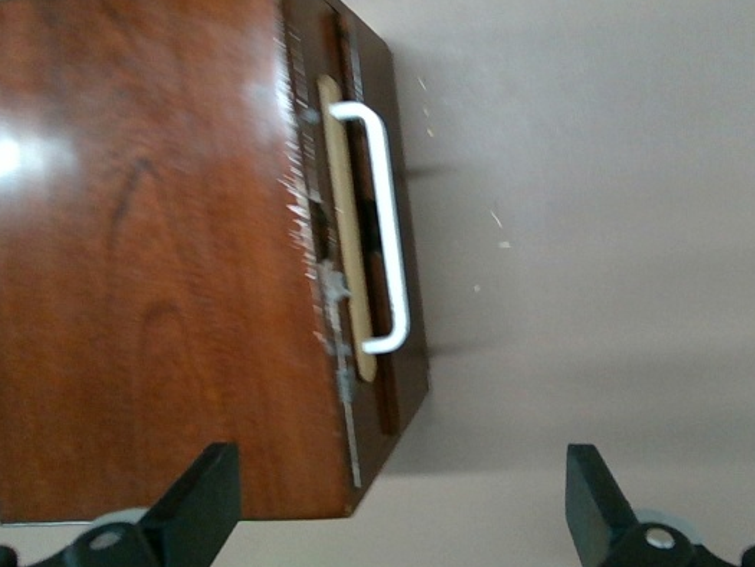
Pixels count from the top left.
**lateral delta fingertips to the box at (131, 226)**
17.9cm to the left

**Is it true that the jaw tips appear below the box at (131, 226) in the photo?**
yes

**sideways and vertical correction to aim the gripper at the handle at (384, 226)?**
2.5cm to the left, 5.7cm up

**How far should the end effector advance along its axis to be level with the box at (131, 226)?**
18.3cm

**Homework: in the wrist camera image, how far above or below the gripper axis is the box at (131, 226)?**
5.9cm up

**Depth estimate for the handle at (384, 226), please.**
36.4cm

